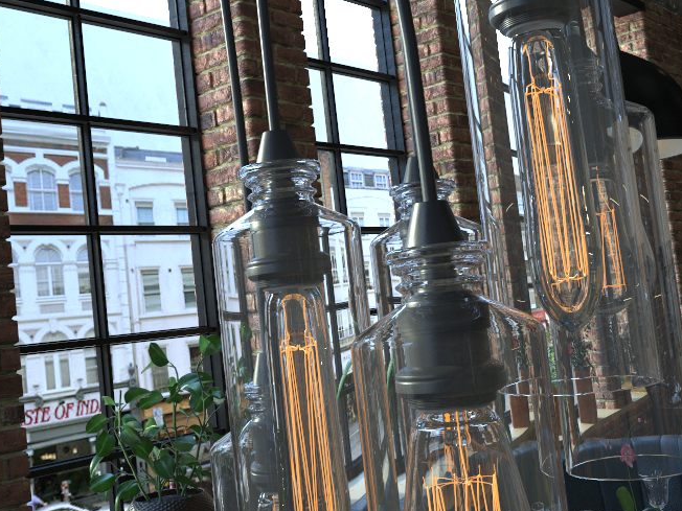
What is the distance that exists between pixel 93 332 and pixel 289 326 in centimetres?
244

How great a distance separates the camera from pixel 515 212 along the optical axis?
0.44 meters

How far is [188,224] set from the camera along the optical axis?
10.2ft

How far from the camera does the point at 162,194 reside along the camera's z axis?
3038mm

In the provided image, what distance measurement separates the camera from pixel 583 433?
545 mm

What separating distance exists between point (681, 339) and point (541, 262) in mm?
159

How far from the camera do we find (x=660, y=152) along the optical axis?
2.84 metres

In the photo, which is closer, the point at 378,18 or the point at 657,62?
the point at 378,18

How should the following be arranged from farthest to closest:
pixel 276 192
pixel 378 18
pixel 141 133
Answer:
pixel 378 18
pixel 141 133
pixel 276 192

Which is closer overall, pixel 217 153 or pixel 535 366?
pixel 535 366

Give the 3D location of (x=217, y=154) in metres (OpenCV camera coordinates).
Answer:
(-0.42, -0.34, 3.11)

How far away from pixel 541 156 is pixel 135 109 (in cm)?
271

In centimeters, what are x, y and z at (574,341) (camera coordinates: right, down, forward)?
(11, 4, 43)

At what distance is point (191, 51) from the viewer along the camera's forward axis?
316 cm

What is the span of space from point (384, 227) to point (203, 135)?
1050 millimetres

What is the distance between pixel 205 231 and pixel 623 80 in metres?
1.43

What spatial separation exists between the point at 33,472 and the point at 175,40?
1.51 metres

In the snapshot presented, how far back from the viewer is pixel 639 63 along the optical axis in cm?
255

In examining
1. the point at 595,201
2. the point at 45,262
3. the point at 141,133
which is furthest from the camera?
the point at 141,133

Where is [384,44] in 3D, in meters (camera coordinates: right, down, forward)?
(0.19, -0.95, 4.14)

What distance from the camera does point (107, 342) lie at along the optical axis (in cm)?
276

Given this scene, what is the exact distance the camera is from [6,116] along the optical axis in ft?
8.62

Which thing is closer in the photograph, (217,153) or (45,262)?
(45,262)
